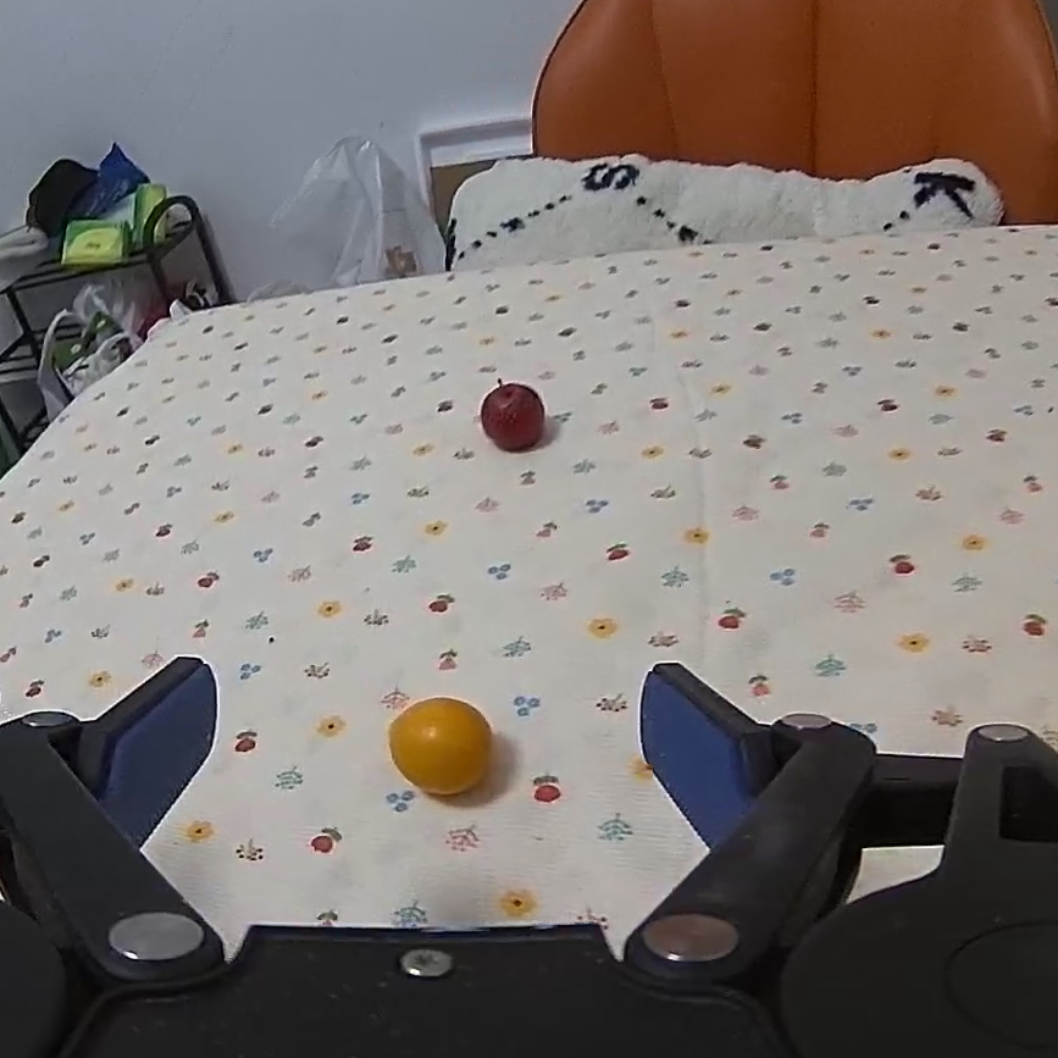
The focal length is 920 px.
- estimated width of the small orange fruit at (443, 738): 1.0in.
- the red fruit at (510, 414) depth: 13.0in.
